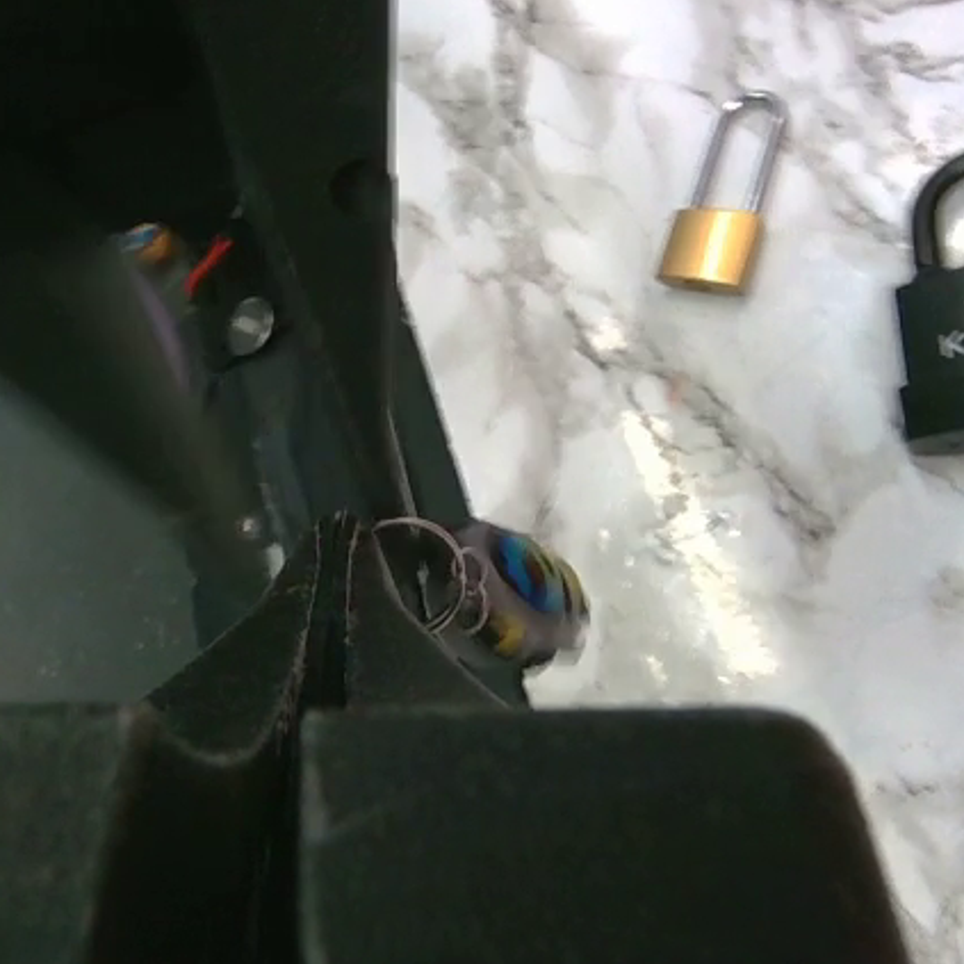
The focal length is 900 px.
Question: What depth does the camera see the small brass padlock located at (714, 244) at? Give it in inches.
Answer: 11.8

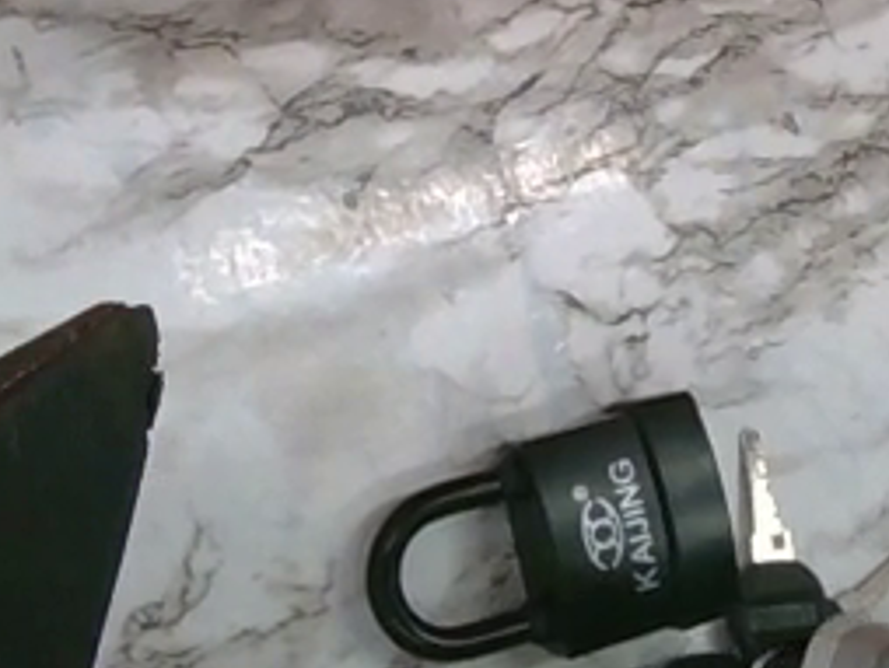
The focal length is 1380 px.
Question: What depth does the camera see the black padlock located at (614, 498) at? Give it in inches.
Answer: 12.9

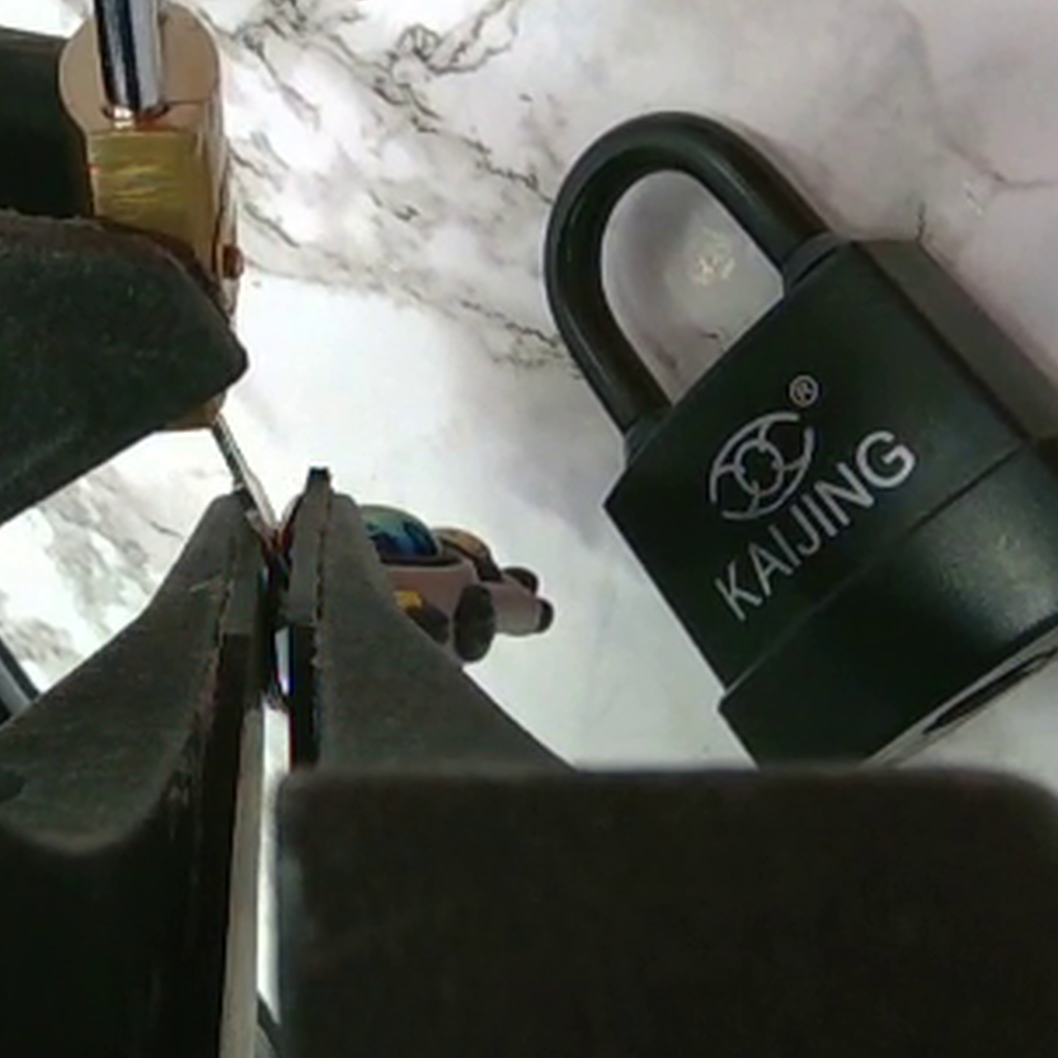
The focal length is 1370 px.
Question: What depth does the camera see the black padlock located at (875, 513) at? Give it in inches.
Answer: 6.0

